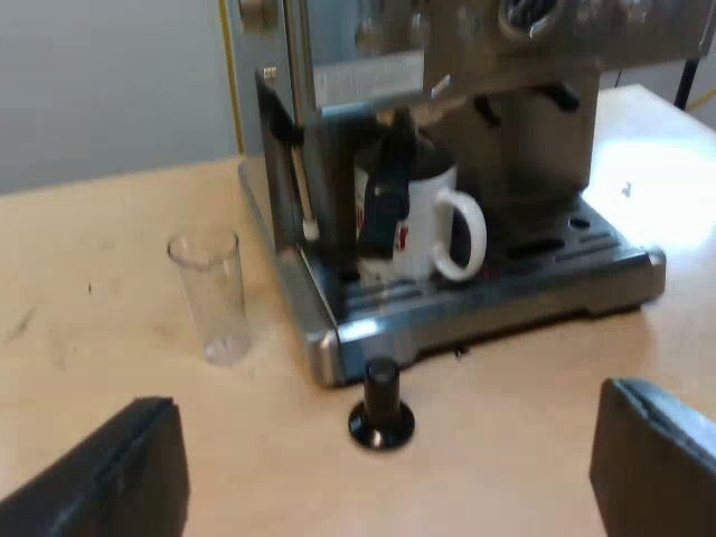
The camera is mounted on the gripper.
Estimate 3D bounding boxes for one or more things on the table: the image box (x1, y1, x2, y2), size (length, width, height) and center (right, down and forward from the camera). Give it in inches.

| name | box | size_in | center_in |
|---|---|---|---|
| black coffee tamper | [348, 358, 415, 451] | [1.9, 1.1, 2.8] | [0.7, 3.9, 19.0] |

